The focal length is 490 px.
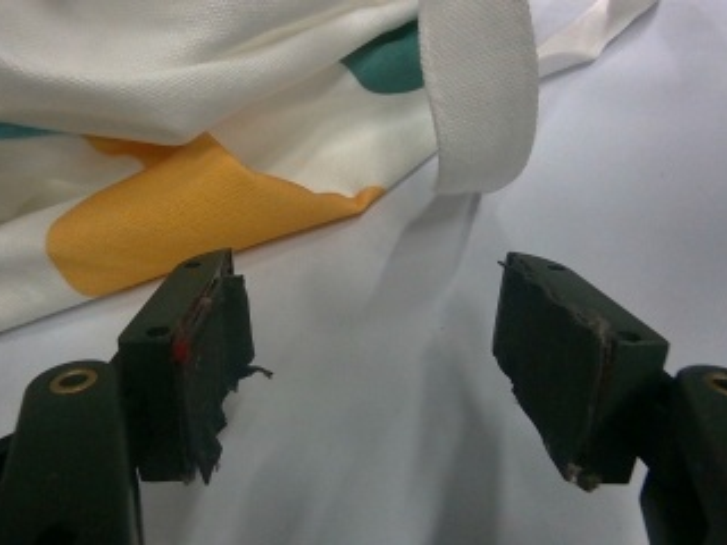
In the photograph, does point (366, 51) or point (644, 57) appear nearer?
point (366, 51)

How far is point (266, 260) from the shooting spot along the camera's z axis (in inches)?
5.94

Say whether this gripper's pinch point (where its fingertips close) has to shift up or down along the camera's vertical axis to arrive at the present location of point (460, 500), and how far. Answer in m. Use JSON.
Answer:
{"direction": "down", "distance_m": 0.042}

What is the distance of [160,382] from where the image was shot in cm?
6.6

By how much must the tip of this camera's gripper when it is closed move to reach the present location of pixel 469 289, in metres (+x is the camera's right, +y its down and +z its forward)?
(0.030, -0.003, 0.029)

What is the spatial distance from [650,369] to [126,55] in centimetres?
11.9

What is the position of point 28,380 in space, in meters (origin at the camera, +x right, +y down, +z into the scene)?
(-0.091, 0.029, 0.126)

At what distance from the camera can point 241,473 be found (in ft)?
0.365

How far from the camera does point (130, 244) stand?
0.421 ft

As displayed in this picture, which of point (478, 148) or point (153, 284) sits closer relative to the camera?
point (478, 148)

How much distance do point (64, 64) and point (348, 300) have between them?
0.296 ft

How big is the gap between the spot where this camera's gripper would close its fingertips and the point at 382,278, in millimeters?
34

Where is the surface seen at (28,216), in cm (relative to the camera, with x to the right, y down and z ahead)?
(-9.2, -1.5, 12.8)

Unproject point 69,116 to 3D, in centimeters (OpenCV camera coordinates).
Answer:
(-7.3, -3.9, 11.7)

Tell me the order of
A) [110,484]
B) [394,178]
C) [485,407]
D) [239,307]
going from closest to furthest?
[110,484] < [239,307] < [485,407] < [394,178]

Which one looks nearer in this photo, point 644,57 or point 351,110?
point 351,110

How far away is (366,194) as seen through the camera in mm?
160

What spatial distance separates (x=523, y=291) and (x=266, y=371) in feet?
0.219

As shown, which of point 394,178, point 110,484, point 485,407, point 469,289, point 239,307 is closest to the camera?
point 110,484

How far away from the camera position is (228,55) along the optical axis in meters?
0.116

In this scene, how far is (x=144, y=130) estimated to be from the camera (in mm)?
116

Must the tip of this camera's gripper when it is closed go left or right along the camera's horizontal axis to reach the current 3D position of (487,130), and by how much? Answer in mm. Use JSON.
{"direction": "right", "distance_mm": 26}

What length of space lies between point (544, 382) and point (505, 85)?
0.059 meters

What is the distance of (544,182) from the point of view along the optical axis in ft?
0.561

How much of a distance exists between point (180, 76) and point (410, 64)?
3.29 inches

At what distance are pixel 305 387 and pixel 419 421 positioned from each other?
0.029 metres

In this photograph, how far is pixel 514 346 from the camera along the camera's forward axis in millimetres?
96
